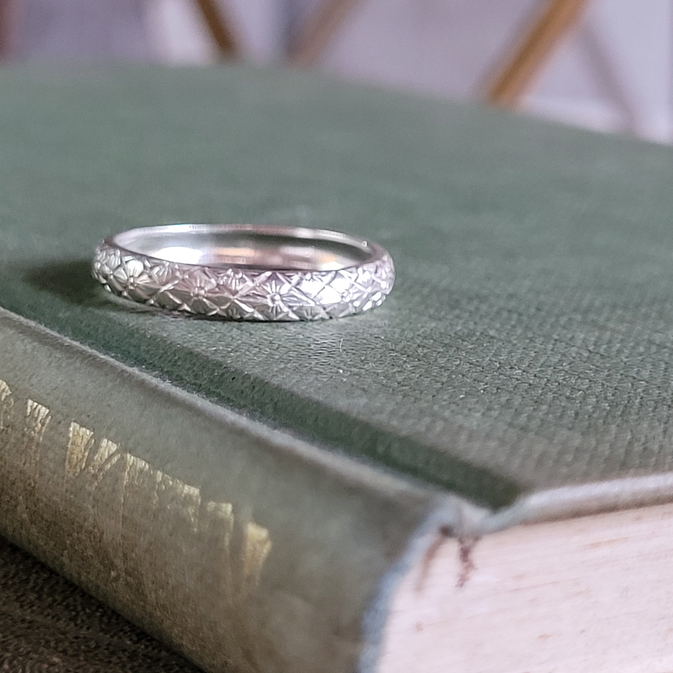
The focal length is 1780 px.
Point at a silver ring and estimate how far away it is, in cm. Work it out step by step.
Pixel: (246, 270)
Edges: (95, 264), (394, 278)
Span in pixels = sqrt((394 - 95)^2 + (278 - 264)^2) = 299 px
Real span ≈ 2.1 cm
Distance = focal length * real span / span in pixels = 1780 * 2.1 / 299 = 12.5 cm
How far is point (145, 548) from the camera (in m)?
0.11
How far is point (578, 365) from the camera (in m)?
0.12
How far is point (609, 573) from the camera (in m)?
0.10
